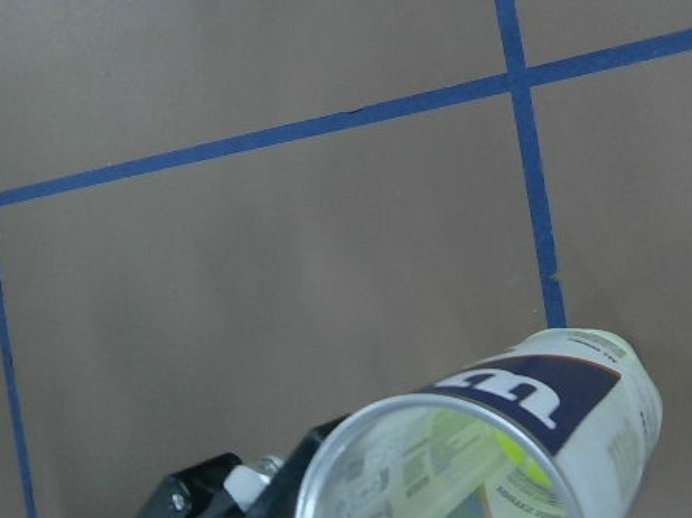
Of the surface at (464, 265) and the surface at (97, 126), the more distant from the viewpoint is the surface at (97, 126).
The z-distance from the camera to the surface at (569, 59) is thirty-five centimetres.
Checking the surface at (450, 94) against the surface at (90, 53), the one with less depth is the surface at (450, 94).
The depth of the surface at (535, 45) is thirty-six centimetres.
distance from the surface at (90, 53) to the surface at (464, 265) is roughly twenty-nine centimetres
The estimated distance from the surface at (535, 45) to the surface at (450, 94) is five centimetres.
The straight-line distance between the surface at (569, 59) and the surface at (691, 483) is twenty-two centimetres.
